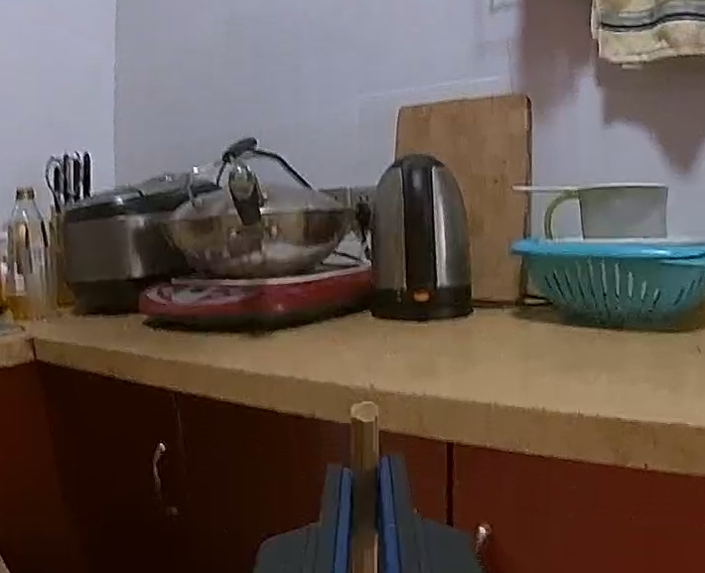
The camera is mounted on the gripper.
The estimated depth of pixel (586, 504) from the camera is 43cm.
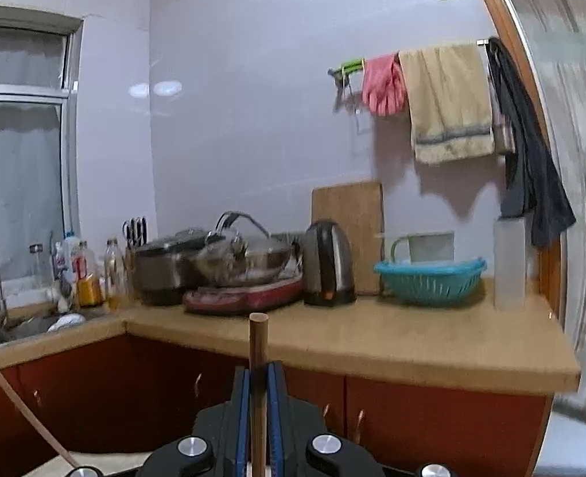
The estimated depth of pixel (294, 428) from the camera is 8cm.
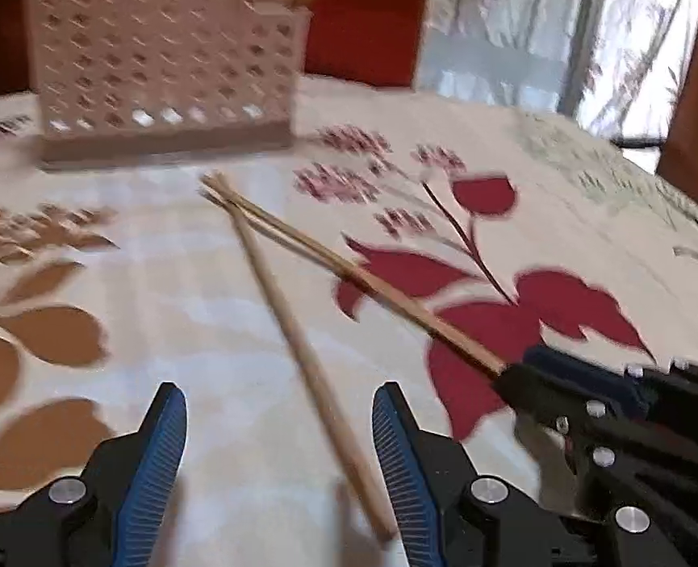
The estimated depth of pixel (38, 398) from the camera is 15cm.
